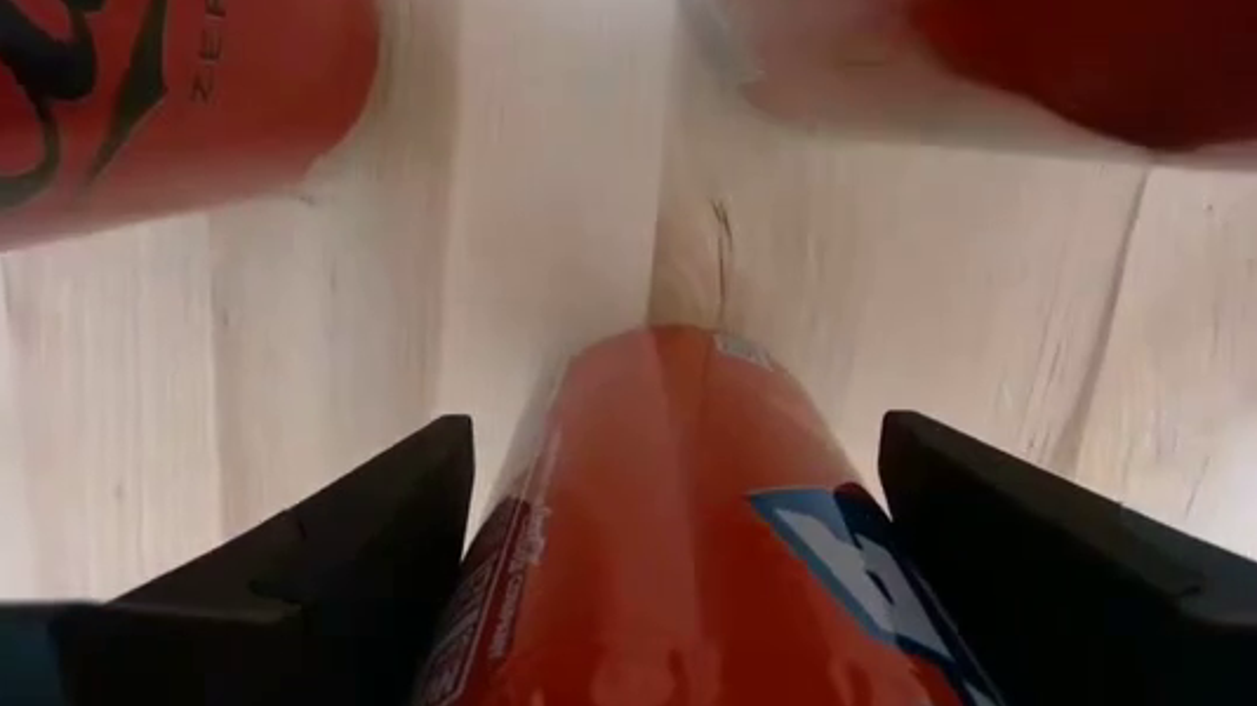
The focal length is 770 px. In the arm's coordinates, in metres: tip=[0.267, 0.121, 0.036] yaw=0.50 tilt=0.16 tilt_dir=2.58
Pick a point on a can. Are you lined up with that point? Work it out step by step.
Can: at (125, 27)
Where the gripper would land: (686, 438)
Gap right in the picture ≈ -0.058 m
Gap up in the picture ≈ 0.053 m
Picture right, in the arm's axes = (cos(yaw), sin(yaw)) = (cos(0.50), sin(0.50)) = (0.878, 0.479)
Picture up, in the arm's axes = (-sin(yaw), cos(yaw)) = (-0.479, 0.878)
Move = gap right × picture right + gap up × picture up = -0.058 × (0.878, 0.479) + 0.053 × (-0.479, 0.878) = (-0.076, 0.019) m
Target = tip + move = (0.267, 0.121) + (-0.076, 0.019) = (0.191, 0.140) m
Distance to move = √((-0.076)² + 0.019²) = 0.078 m
Lined up (within 0.02 m)? 0.078 ≥ 0.02, so no
